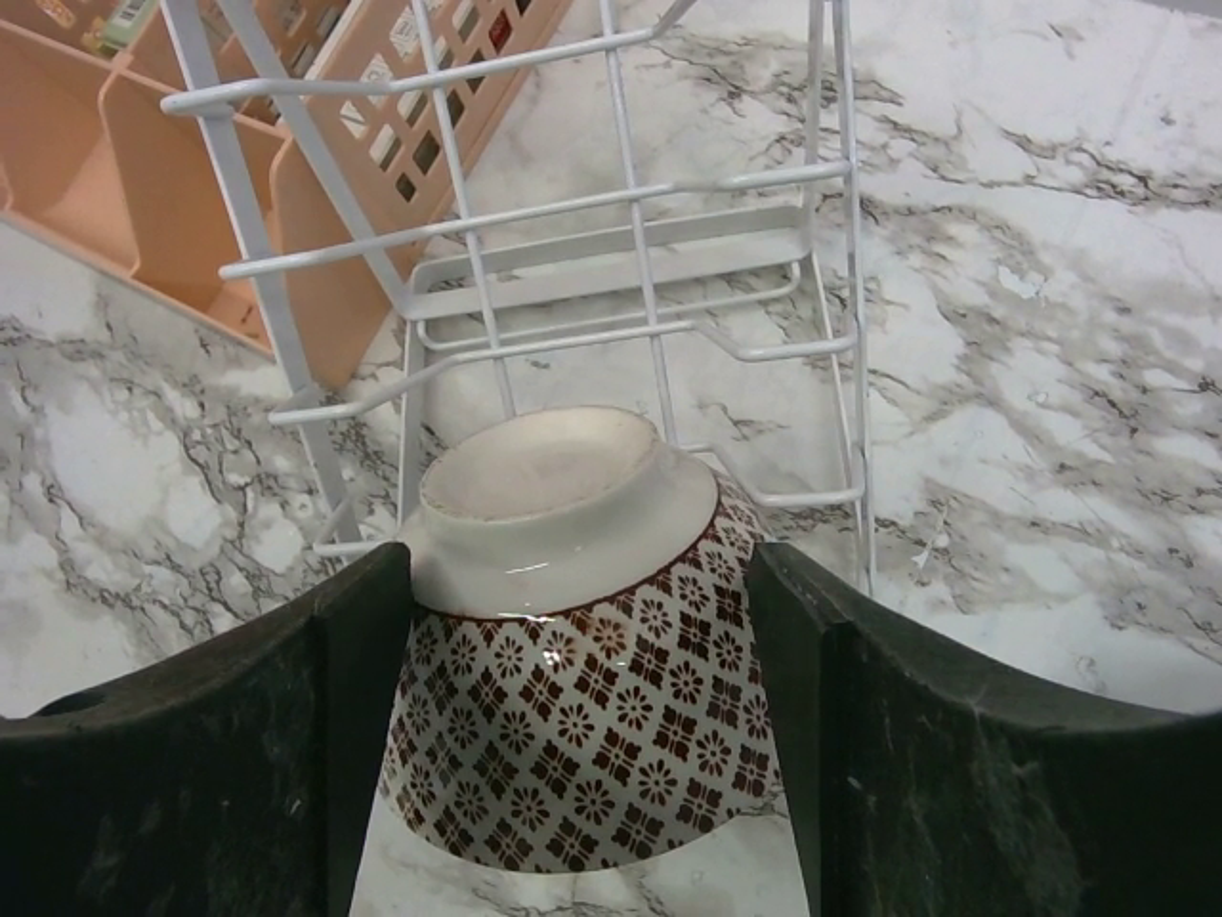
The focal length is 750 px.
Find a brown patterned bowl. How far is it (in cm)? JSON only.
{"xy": [579, 725], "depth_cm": 13.5}
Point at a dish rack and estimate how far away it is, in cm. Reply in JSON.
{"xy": [753, 237], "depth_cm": 29.2}
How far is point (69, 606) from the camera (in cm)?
31.6
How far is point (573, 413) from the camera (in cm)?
17.9
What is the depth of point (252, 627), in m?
0.100
